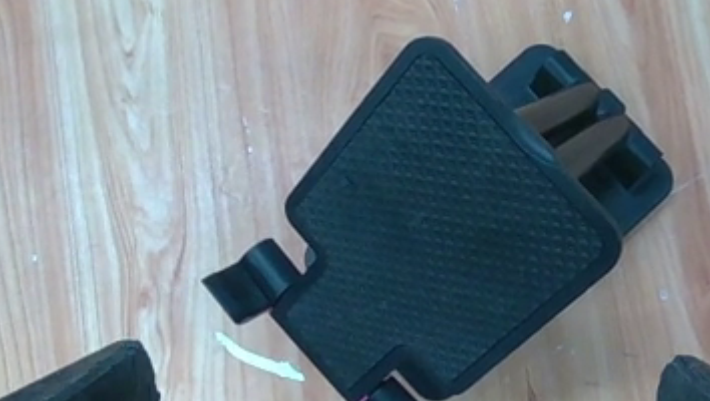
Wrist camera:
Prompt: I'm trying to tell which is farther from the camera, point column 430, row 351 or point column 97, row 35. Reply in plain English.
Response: It would be point column 97, row 35.

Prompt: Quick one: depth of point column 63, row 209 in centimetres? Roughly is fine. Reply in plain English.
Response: Maybe 31 cm.

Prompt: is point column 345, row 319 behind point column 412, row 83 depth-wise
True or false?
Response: true

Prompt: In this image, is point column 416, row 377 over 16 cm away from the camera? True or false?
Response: true

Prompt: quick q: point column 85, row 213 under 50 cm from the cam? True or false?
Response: true

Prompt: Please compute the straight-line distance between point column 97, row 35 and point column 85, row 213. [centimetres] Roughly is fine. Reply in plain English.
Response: It comes to 6 cm.

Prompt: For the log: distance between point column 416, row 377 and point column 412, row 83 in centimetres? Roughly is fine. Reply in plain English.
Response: That's roughly 8 cm.

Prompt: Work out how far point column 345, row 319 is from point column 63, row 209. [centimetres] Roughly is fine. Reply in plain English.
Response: Just about 13 cm.

